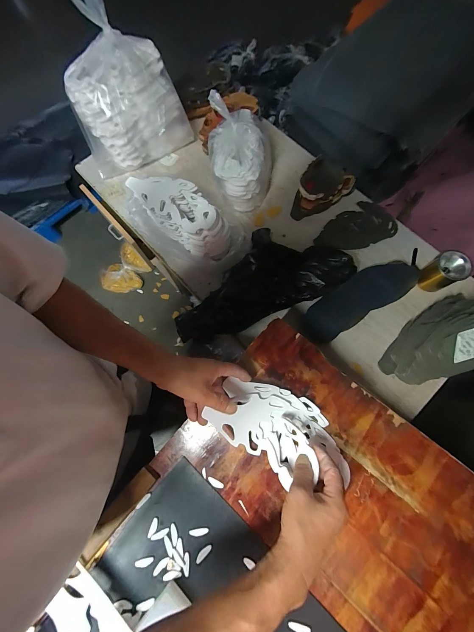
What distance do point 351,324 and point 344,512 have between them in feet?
1.383

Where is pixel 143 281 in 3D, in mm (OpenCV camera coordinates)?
(-546, -199, 1500)

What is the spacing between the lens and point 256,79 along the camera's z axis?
1558 mm

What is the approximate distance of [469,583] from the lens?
0.406 m

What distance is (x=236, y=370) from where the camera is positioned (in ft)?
1.447

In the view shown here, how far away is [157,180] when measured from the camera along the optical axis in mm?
616

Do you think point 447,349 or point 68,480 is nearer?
point 68,480

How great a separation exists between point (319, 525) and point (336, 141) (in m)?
1.322

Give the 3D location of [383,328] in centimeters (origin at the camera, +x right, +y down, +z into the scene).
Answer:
(37.1, 3.2, 65.1)

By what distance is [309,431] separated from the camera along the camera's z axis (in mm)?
464

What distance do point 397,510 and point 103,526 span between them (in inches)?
19.38

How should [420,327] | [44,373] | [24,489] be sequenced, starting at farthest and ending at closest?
[420,327], [44,373], [24,489]

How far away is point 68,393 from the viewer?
30.5 cm

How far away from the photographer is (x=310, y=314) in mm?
652

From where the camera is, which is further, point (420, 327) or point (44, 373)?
point (420, 327)

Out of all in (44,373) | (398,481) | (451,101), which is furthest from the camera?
(451,101)

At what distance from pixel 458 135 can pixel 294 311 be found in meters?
1.643

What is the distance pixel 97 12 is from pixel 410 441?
109.1 centimetres

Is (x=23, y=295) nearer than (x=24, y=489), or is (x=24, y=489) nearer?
(x=24, y=489)

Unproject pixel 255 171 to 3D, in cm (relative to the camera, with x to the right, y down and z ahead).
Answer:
(4.6, -37.0, 65.7)

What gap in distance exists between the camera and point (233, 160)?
0.663 metres

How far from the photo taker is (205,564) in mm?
417

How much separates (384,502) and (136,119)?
1044 mm
